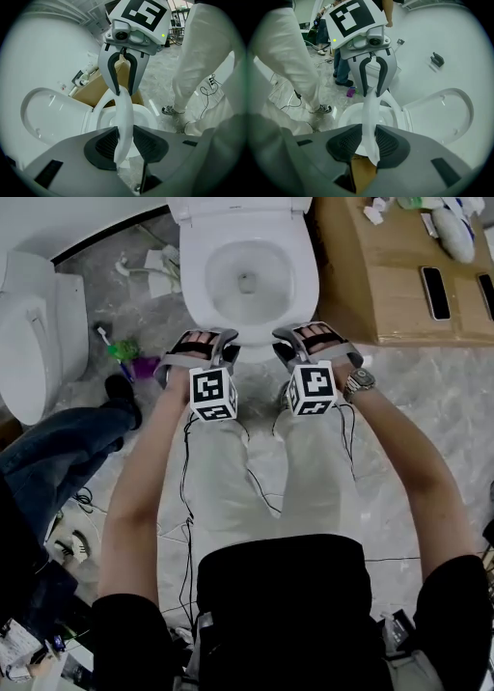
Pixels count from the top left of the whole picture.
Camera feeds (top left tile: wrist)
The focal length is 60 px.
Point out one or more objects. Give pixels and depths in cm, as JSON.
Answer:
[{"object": "white toilet seat", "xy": [124, 111], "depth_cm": 11.1}]

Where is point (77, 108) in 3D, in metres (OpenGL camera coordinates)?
(-0.403, -0.100, -0.423)

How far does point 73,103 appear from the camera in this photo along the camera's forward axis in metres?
0.393

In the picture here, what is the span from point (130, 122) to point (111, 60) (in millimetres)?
120

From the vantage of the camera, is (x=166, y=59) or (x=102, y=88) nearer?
(x=102, y=88)

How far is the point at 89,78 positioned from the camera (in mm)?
491

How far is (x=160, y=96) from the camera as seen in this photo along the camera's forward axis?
0.748 metres

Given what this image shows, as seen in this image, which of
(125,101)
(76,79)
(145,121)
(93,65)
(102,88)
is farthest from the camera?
(76,79)

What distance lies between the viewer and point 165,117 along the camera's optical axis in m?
0.600

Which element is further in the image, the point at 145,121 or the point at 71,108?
the point at 71,108

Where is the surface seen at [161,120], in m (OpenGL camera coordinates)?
(0.440, -0.275, -0.603)

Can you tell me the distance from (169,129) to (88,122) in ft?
2.700

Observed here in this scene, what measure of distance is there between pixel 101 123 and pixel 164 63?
1.626 m

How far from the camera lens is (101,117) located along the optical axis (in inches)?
17.19

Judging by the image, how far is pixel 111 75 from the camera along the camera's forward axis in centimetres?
11.0

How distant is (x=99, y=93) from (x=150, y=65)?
1.342 meters

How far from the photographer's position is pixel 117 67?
32.1 centimetres
